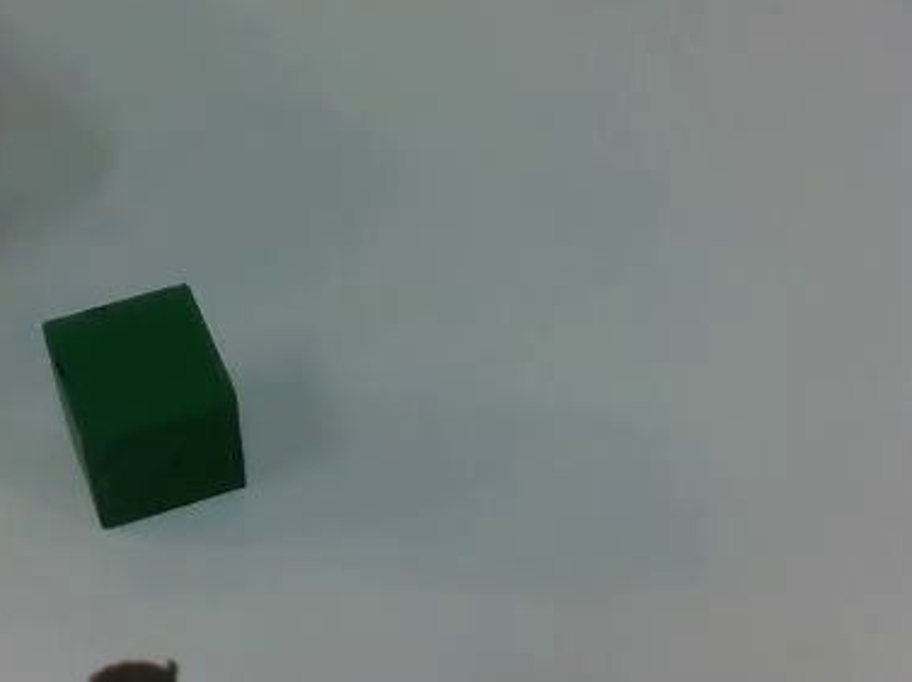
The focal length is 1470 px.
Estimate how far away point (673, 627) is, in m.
0.431
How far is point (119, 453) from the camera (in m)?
0.436
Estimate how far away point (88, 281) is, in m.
0.534
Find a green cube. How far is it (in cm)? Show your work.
Position in the image: (141, 400)
Endpoints: (121, 302), (180, 506)
Apparent span = sqrt((180 - 121)^2 + (506 - 302)^2) = 212 px
Real span: about 6.7 cm
Depth = focal length * real span / apparent span = 1470 * 6.7 / 212 = 46.5 cm
